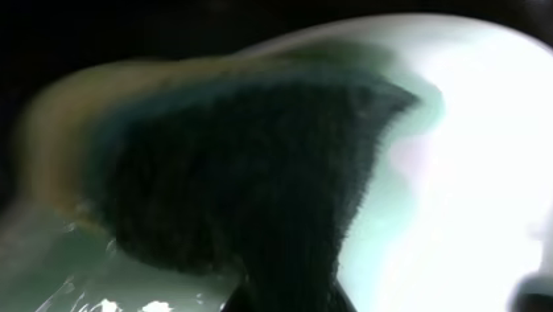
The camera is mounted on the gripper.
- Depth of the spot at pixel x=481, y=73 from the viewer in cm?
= 11.1
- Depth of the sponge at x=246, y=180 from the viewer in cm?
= 9.3
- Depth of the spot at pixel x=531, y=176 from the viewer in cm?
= 13.6
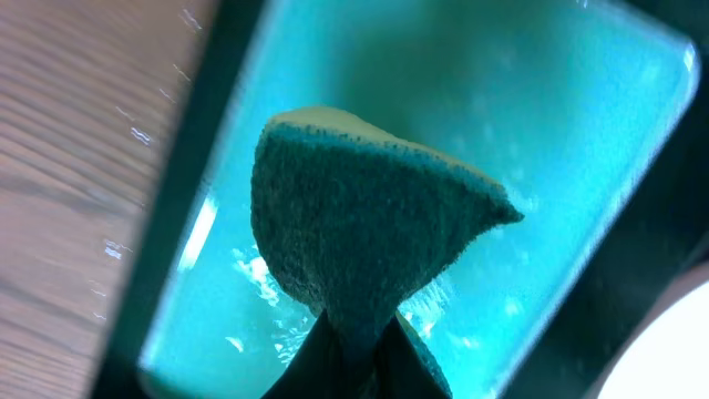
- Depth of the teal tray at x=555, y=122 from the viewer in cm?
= 15.4
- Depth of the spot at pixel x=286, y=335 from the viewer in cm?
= 18.1
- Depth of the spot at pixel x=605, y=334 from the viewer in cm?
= 18.0
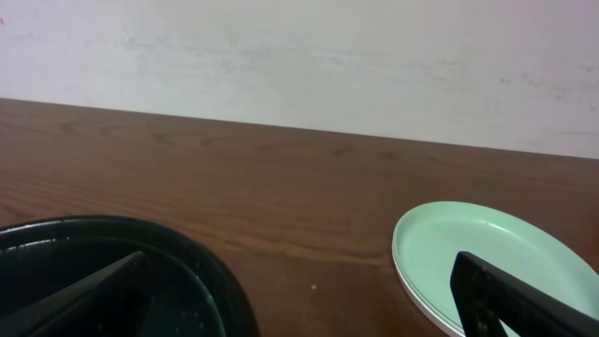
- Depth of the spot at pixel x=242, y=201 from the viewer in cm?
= 40.3
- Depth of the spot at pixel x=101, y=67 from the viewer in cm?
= 61.7
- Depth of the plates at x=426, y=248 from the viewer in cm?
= 33.4
